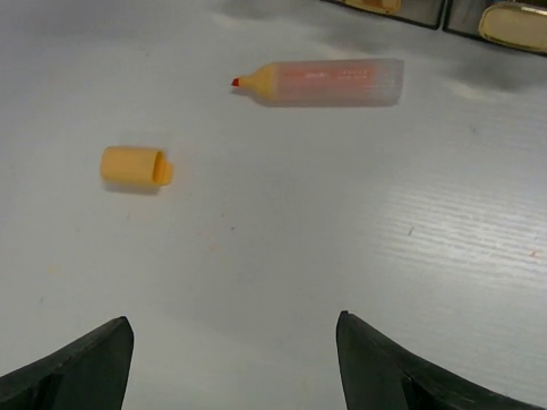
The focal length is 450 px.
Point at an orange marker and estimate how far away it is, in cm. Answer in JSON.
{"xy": [351, 80], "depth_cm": 25.5}
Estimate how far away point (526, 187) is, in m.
0.235
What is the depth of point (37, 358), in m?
0.293
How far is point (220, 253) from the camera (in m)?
0.273
